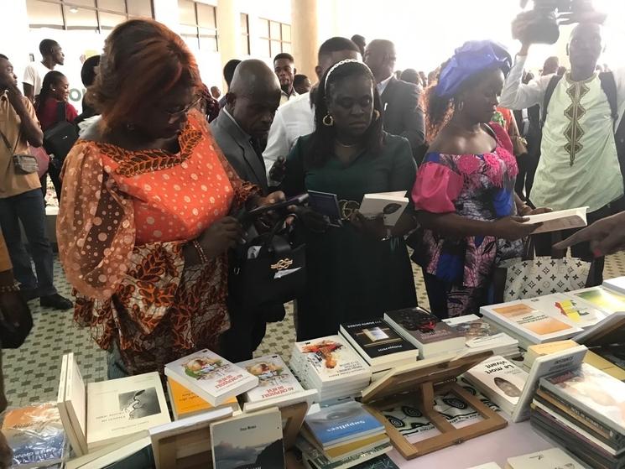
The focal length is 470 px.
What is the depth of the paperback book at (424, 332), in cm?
132.0
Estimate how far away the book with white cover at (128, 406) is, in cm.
108.2
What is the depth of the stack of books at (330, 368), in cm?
120.5
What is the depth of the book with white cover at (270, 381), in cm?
115.8
